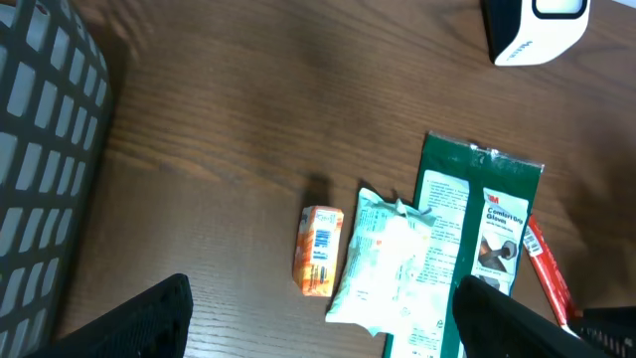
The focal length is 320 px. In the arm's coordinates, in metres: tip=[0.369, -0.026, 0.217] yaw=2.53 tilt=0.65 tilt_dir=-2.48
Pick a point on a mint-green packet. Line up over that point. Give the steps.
Mint-green packet: at (475, 187)
Where the gripper would land: (267, 250)
Error right in the image ≈ 0.223 m
Error up in the image ≈ 0.069 m
Image right, in the arm's axes = (cos(yaw), sin(yaw)) = (cos(2.53), sin(2.53)) = (-0.819, 0.574)
Image up, in the arm's axes = (-sin(yaw), cos(yaw)) = (-0.574, -0.819)
Move = error right × image right + error up × image up = 0.223 × (-0.819, 0.574) + 0.069 × (-0.574, -0.819) = (-0.222, 0.071) m
Target = tip + move = (0.369, -0.026) + (-0.222, 0.071) = (0.147, 0.045) m
Length of the move = √((-0.222)² + 0.071²) = 0.233 m
Lined up to begin with (within 0.02 m)? 0.233 ≥ 0.02, so no
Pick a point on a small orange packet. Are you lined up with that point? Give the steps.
Small orange packet: at (321, 219)
Where the gripper would land: (267, 250)
Error right in the image ≈ 0.042 m
Error up in the image ≈ 0.029 m
Image right, in the arm's axes = (cos(yaw), sin(yaw)) = (cos(2.53), sin(2.53)) = (-0.819, 0.574)
Image up, in the arm's axes = (-sin(yaw), cos(yaw)) = (-0.574, -0.819)
Move = error right × image right + error up × image up = 0.042 × (-0.819, 0.574) + 0.029 × (-0.574, -0.819) = (-0.051, 0.000) m
Target = tip + move = (0.369, -0.026) + (-0.051, 0.000) = (0.318, -0.026) m
Length of the move = √((-0.051)² + 0.000²) = 0.051 m
Lined up (within 0.02 m)? 0.051 ≥ 0.02, so no
